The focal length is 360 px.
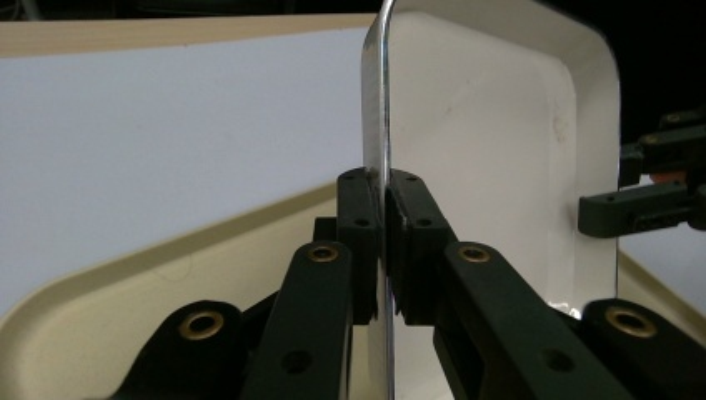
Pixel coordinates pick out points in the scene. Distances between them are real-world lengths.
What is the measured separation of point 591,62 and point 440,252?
16.0 cm

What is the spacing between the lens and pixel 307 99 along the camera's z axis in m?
0.349

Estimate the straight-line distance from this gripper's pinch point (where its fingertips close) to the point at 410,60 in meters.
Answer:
0.064

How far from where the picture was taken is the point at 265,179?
0.864ft

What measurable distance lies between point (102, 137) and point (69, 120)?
0.027 metres

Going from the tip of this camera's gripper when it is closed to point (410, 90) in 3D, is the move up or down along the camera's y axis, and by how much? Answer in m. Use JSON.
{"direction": "up", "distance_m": 0.044}

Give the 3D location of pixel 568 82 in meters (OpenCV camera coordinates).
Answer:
(0.111, -0.061, 0.184)

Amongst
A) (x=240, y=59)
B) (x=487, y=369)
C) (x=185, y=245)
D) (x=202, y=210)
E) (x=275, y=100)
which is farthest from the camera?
(x=240, y=59)

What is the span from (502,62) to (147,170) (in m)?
0.222

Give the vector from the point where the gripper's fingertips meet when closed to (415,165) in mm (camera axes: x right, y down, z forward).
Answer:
(15, -16, 32)

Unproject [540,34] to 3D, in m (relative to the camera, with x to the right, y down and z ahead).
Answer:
(0.088, -0.078, 0.169)

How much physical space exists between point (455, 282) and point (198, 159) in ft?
0.769

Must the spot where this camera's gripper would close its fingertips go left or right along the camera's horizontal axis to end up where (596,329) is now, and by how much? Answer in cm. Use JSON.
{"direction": "right", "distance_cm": 2.9}

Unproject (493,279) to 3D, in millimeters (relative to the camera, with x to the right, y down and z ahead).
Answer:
(26, 14, 66)

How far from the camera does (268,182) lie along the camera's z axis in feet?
0.862

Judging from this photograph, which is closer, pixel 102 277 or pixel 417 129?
pixel 417 129

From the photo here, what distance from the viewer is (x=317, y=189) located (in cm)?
25.2

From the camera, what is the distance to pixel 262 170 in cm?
26.9

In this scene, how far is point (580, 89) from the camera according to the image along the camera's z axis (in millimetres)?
183

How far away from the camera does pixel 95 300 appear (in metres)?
0.174

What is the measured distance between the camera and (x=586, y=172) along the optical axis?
18.6 centimetres

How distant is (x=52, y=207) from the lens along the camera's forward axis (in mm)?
203

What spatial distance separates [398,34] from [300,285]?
11.0 cm

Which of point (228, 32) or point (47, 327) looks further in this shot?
point (228, 32)

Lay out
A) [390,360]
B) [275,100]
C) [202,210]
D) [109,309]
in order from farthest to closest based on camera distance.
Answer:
[275,100], [202,210], [109,309], [390,360]

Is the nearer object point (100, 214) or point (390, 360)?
point (390, 360)

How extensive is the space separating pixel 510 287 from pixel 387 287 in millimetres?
37
